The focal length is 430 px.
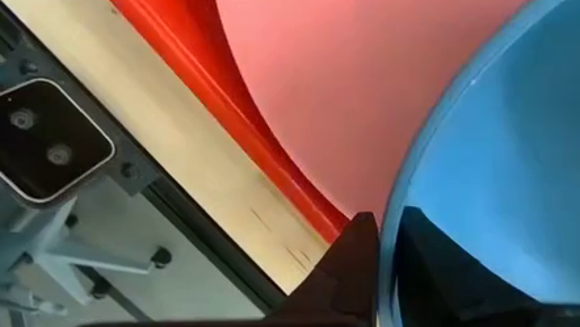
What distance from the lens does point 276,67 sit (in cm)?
14.1

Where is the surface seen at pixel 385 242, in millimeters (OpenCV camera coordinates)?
(20, 17, 88)

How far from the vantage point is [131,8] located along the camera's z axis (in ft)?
0.471

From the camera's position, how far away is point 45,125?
6.80 inches

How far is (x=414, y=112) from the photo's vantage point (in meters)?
0.144

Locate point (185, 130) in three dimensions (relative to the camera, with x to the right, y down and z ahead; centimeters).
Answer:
(-4.4, -1.4, 18.8)

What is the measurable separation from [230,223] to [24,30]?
11.7 centimetres

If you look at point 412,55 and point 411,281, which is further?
point 412,55

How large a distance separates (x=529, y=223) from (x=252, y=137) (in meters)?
0.098

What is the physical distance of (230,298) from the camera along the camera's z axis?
232mm

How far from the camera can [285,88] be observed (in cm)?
14.4

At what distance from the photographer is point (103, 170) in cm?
18.1

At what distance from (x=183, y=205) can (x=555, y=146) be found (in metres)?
0.159

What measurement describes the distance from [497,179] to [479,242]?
2.0 centimetres

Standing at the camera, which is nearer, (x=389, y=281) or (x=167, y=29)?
(x=389, y=281)

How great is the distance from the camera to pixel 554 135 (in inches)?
4.68

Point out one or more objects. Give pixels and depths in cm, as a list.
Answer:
- pink plate [345, 36]: 13.7 cm
